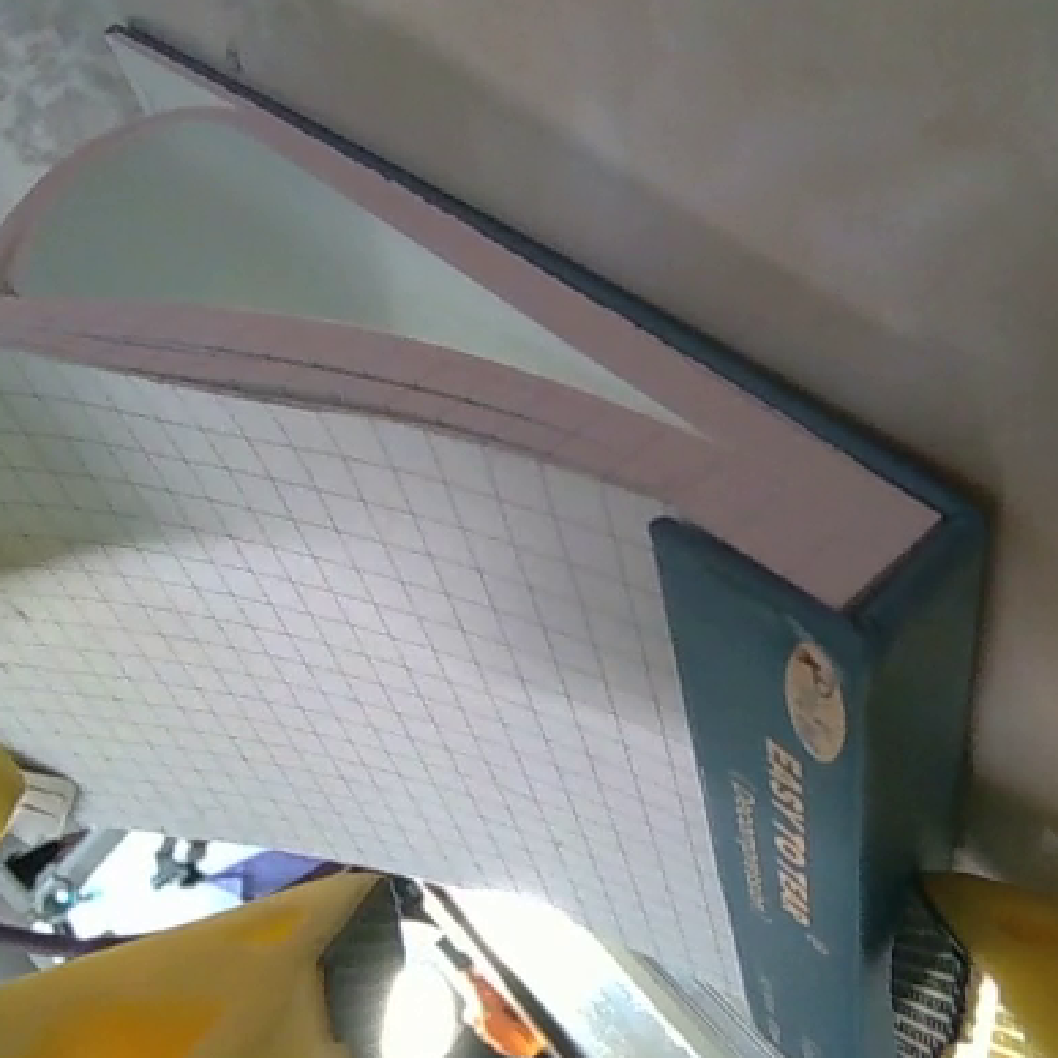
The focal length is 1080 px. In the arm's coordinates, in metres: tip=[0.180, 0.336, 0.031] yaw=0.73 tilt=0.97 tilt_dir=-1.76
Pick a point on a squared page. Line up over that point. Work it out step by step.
Squared page: at (317, 620)
Spot straight below the gripper: (734, 850)
Offset right in the picture: about -0.041 m
Offset up in the picture: about 0.005 m
Picture right, in the arm's axes = (cos(yaw), sin(yaw)) = (cos(0.73), sin(0.73)) = (0.745, 0.667)
Picture up, in the arm's axes = (-sin(yaw), cos(yaw)) = (-0.667, 0.745)
Move = offset right * picture right + offset up * picture up = -0.041 * (0.745, 0.667) + 0.005 * (-0.667, 0.745) = (-0.034, -0.024) m
New position = tip + move = (0.180, 0.336) + (-0.034, -0.024) = (0.146, 0.312) m
Distance to move = sqrt((-0.034)^2 + (-0.024)^2) = 0.042 m
Lined up before the move (within 0.02 m)? 0.042 >= 0.02, so no
